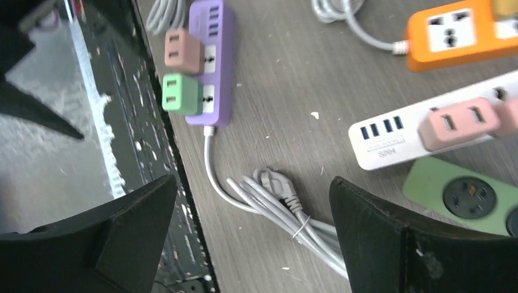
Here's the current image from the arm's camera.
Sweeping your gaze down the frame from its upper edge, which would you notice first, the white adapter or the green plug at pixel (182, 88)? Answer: the green plug
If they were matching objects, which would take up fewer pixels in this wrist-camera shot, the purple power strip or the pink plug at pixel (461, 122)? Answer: the purple power strip
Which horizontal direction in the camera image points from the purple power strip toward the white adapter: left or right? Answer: right
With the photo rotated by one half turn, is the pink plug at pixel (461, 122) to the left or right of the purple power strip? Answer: left
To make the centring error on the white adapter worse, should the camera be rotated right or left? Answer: left
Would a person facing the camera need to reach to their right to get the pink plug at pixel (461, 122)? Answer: no
